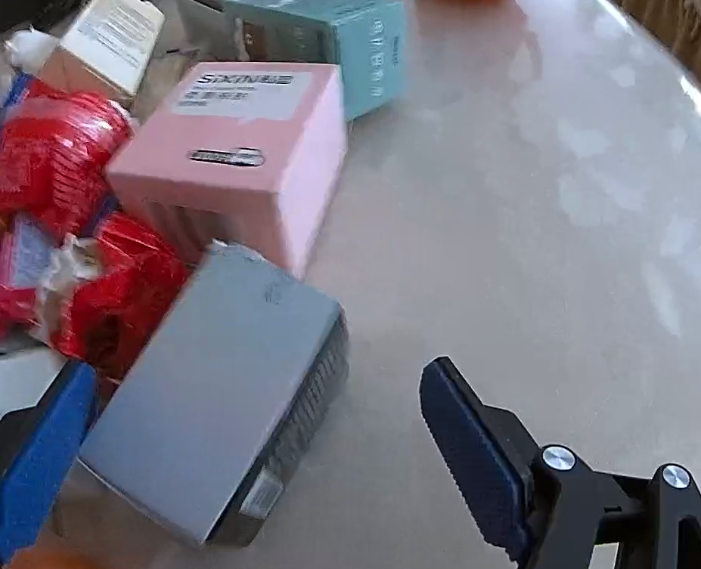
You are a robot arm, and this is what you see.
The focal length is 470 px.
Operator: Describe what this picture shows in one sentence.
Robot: A gripper with blue-padded fingers is held over a pale, shiny surface where several small boxes and some red wrapped items are gathered on the left.
Operator: How far off is the grey box at (217,400) from whoever took this picture? Tell me briefly.
Robot: About 9.9 cm.
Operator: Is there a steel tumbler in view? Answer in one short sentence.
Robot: No, there is no steel tumbler in view.
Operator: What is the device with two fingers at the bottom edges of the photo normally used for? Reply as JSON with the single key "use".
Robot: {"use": "grasping and holding objects"}
